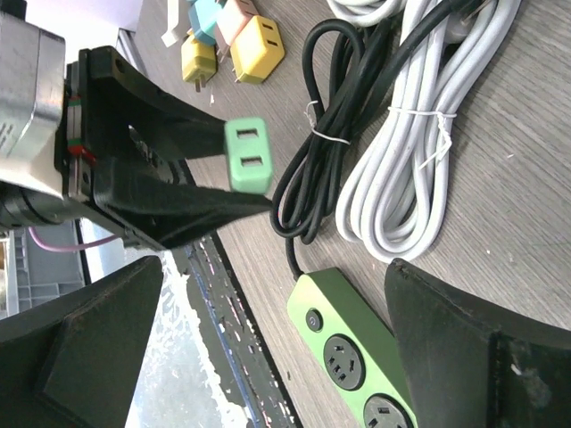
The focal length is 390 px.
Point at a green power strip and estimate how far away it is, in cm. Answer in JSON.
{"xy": [347, 336], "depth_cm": 25.0}
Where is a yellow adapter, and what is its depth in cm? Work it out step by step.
Pixel: (258, 53)
Endpoints: (236, 76), (276, 26)
Span in the image = sqrt((276 - 236)^2 + (76 - 26)^2) = 64 px
Physical span ≈ 5.6 cm
Depth = focal length * physical span / span in the image = 390 * 5.6 / 64 = 34.1 cm
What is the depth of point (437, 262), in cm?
23.0
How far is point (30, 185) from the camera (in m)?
0.170
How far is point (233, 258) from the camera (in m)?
0.422
